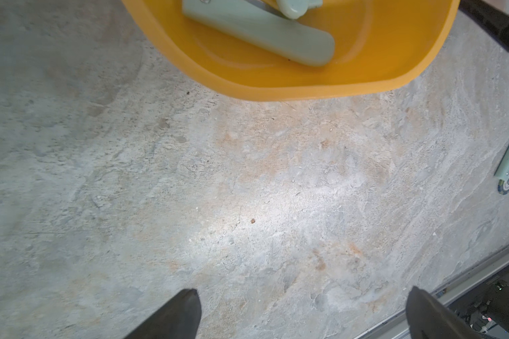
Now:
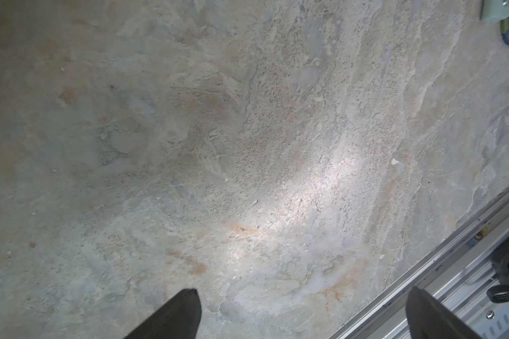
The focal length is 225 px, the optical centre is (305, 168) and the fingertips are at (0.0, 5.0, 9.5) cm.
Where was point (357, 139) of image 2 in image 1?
[425, 215]
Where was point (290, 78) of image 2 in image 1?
[415, 173]
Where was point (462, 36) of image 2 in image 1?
[484, 180]
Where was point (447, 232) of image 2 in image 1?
[437, 284]
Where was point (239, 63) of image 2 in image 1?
[400, 157]
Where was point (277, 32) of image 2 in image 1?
[422, 149]
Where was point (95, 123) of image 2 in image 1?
[326, 162]
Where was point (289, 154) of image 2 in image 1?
[395, 213]
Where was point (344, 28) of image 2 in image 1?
[446, 158]
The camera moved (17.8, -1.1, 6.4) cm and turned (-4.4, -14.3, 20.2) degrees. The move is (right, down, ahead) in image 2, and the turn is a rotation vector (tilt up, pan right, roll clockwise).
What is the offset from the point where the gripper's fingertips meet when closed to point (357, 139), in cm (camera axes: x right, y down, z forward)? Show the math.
In image 1: (425, 215)
Lens distortion: small
With the camera's turn undone = (425, 215) rotated by (4.4, 14.3, -20.2) degrees = (516, 141)
Disparity in x = 516 - 357 = 159 px
Pixels from centre = 516 - 305 = 211 px
Depth = (focal length * move right - pixels from centre * move ahead) / disparity = (225 * 17.8 - 211 * 6.4) / 159 = (4005 - 1350.4) / 159 = 2654.6 / 159 = 16.7 cm
Right of the camera ≈ 3.9 cm
Down from the camera ≈ -2.0 cm
Offset = (right, down, depth) - fingertips = (3.9, -2.0, 16.7) - (0.0, 5.0, 9.5) = (3.9, -7.0, 7.2) cm
If I closed now, would that point be between the fingertips? no
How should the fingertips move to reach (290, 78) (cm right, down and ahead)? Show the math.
In image 1: (415, 173)
Lens distortion: small
With the camera's turn undone = (415, 173) rotated by (4.4, 14.3, -20.2) degrees = (487, 99)
Disparity in x = 487 - 290 = 197 px
Pixels from centre = 487 - 305 = 182 px
Depth = (focal length * move right - pixels from centre * move ahead) / disparity = (225 * 17.8 - 182 * 6.4) / 197 = (4005 - 1164.8) / 197 = 2840.2 / 197 = 14.4 cm
Right of the camera ≈ -1.0 cm
Down from the camera ≈ -5.4 cm
Offset = (right, down, depth) - fingertips = (-1.0, -5.4, 14.4) - (0.0, 5.0, 9.5) = (-1.0, -10.4, 4.9) cm
If I closed now, would that point be between the fingertips? no
